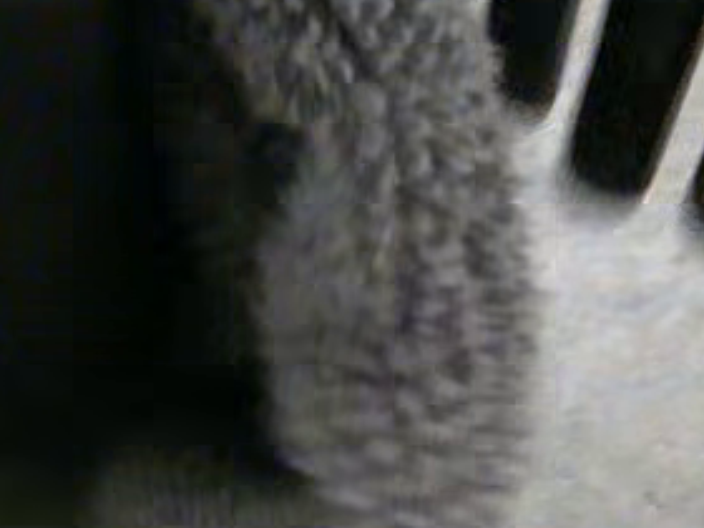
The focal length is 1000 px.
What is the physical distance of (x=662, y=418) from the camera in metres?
0.599

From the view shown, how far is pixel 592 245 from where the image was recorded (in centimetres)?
55.1

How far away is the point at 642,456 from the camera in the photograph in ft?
2.001

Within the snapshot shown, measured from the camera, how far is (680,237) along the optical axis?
552mm

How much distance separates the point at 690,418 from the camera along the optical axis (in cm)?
60.0

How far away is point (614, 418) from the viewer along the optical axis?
23.52 inches

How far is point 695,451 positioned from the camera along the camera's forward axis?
24.06 inches

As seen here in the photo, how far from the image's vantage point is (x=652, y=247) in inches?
21.78
